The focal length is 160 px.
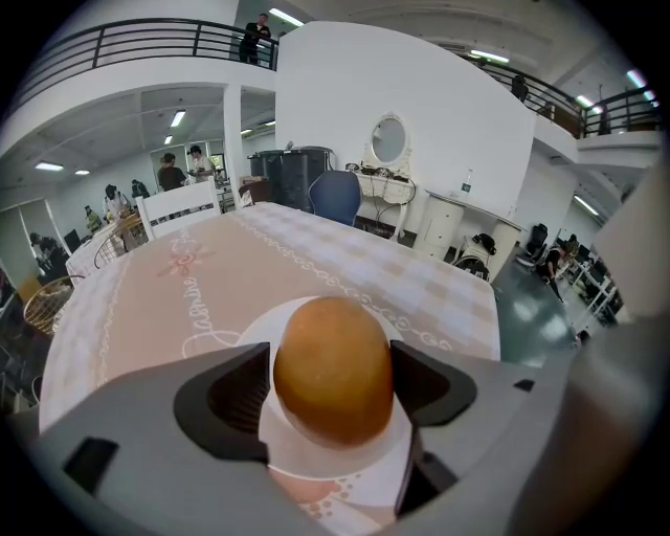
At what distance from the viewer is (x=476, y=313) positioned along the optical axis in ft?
0.551

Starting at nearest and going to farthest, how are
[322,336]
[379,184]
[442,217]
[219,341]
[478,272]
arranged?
1. [322,336]
2. [219,341]
3. [478,272]
4. [442,217]
5. [379,184]

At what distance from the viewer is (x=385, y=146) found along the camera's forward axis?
1.754 metres

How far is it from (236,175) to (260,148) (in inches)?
158.76

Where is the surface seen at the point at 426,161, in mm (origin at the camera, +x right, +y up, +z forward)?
(1158, 1339, 1623)

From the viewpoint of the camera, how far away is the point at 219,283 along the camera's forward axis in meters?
0.189

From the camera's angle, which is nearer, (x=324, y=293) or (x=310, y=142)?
(x=324, y=293)

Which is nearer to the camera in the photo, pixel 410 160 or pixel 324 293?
pixel 324 293

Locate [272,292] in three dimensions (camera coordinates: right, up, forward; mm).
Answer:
(-76, -31, 185)

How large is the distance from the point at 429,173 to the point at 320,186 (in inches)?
58.67

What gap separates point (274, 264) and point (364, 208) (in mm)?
2426

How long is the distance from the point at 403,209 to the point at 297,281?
1835 millimetres

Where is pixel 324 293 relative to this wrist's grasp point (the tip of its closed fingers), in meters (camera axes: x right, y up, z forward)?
(-0.021, 0.021, 0.080)

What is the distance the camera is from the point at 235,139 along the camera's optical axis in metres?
2.014

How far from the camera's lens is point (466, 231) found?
68.01 inches

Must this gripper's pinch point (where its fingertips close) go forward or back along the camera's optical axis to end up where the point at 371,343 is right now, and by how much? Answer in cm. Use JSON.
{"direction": "back", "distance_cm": 3.6}

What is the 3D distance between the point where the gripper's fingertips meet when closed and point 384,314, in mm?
75

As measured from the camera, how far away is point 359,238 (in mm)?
324

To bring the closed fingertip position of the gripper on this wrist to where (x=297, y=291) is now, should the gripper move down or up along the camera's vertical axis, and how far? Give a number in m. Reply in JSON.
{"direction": "up", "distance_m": 0.024}

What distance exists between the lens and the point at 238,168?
7.546ft

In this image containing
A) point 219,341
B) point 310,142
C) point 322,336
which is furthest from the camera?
point 310,142

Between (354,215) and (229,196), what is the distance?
4.343 meters

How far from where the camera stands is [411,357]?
6.9cm

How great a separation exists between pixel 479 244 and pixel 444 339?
1787mm

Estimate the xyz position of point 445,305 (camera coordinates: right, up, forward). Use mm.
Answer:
(145, -50, 181)

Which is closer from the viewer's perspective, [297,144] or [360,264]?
[360,264]

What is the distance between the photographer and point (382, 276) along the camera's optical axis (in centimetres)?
22.3
